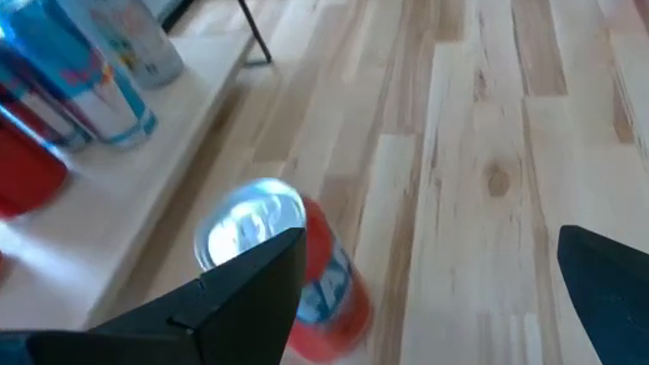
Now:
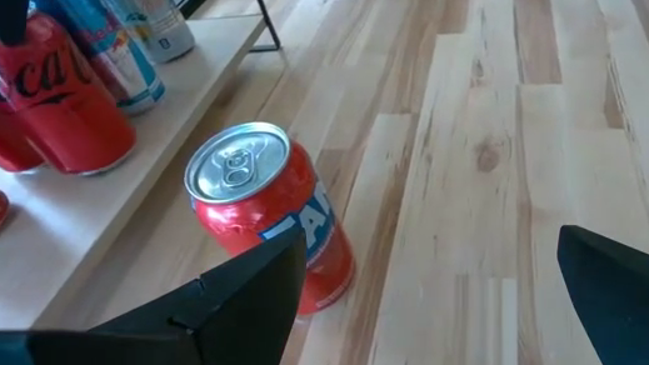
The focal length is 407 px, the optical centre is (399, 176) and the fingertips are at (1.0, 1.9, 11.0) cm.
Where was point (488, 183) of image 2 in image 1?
[501, 209]
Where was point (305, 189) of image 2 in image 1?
[324, 250]
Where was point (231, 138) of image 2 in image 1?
[242, 199]
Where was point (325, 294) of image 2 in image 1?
[345, 344]
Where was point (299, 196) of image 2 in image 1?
[318, 261]
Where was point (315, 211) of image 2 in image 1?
[334, 272]
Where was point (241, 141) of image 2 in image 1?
[252, 202]
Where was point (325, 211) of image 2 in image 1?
[344, 268]
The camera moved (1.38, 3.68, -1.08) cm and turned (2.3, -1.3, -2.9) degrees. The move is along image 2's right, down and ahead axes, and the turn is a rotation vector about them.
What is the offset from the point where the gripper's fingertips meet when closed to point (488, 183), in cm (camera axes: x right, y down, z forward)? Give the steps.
Match in image 1: (501, 209)
Lens distortion: small
Without the rotation = (501, 209) rotated by (-2.3, 1.3, 2.9) degrees = (509, 231)
Disparity in y = 231 - 183 = 48 px
Pixels from centre = 231 - 176 = 55 px
Depth = (focal length × move down - pixels from centre × move ahead) / disparity = (407 × 3.68 - 55 × (-1.08)) / 48 = (1497.76 - (-59.4)) / 48 = 1557.16 / 48 = 32.4 cm
Right of the camera = (x - centre x) × depth / focal length = (488 - 399) × 32.4 / 407 = 7.1 cm
Down from the camera = (y - centre y) × depth / focal length = (183 - 176) × 32.4 / 407 = 0.6 cm
From the fingertips = (right, down, depth) - fingertips = (7.1, 0.6, 32.4) - (1.0, 1.9, 11.0) = (6.1, -1.3, 21.4) cm
Would the fingertips close on that exact spot? no
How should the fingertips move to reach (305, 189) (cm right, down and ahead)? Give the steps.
Match in image 1: (324, 250)
Lens distortion: small
Without the rotation = (324, 250) rotated by (-2.3, 1.3, 2.9) degrees = (329, 263)
Disparity in y = 263 - 189 = 74 px
Pixels from centre = 263 - 176 = 87 px
Depth = (focal length × move down - pixels from centre × move ahead) / disparity = (407 × 3.68 - 87 × (-1.08)) / 74 = (1497.76 - (-93.96)) / 74 = 1591.72 / 74 = 21.5 cm
Right of the camera = (x - centre x) × depth / focal length = (305 - 399) × 21.5 / 407 = -5.0 cm
Down from the camera = (y - centre y) × depth / focal length = (189 - 176) × 21.5 / 407 = 0.7 cm
From the fingertips = (right, down, depth) - fingertips = (-5.0, 0.7, 21.5) - (1.0, 1.9, 11.0) = (-6.0, -1.2, 10.5) cm
Would the fingertips close on that exact spot? no
